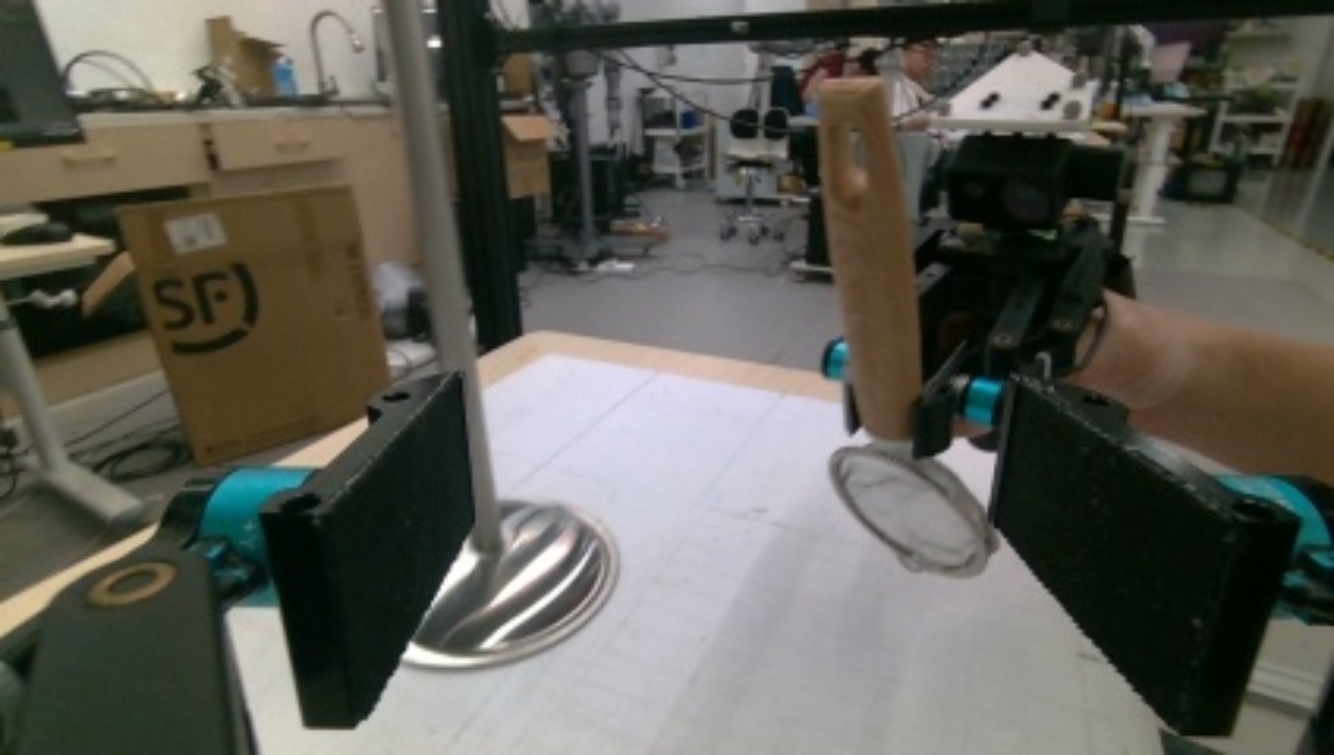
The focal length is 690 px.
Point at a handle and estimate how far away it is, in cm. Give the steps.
Pixel: (869, 224)
Endpoints: (834, 264), (909, 254)
Size in the image = √((909 − 834)² + (264 − 254)²) = 76 px
Real size ≈ 2.1 cm
Depth = focal length × real size / size in the image = 690 × 2.1 / 76 = 19.1 cm
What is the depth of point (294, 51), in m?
3.004
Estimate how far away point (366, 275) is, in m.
1.887
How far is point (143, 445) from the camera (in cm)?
188.9
